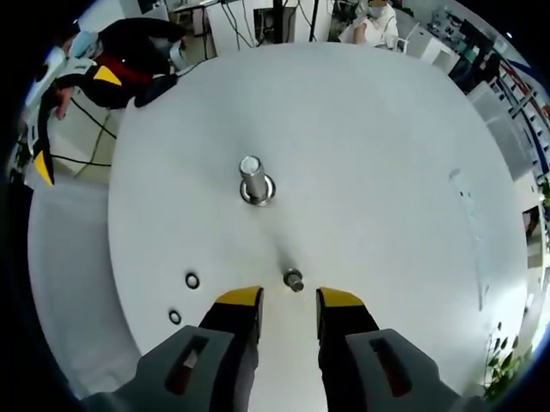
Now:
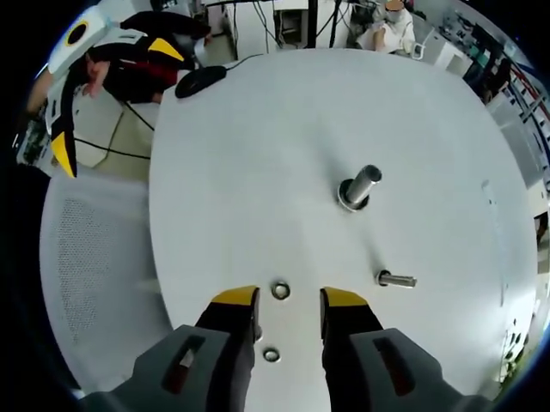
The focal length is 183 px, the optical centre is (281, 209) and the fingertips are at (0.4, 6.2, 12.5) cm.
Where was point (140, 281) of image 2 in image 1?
[101, 280]
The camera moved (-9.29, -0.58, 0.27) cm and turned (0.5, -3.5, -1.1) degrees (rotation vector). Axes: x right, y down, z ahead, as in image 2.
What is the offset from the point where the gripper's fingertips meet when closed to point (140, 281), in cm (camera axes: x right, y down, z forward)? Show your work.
In image 1: (101, 280)
Lens distortion: too large to triangulate
Estimated depth ≈ 17.9 cm
Right of the camera ≈ -19.2 cm
Down from the camera ≈ 9.9 cm
Offset = (right, down, depth) − fingertips = (-19.2, 9.9, 17.9) − (0.4, 6.2, 12.5) = (-19.6, 3.7, 5.4) cm
Between the fingers? no
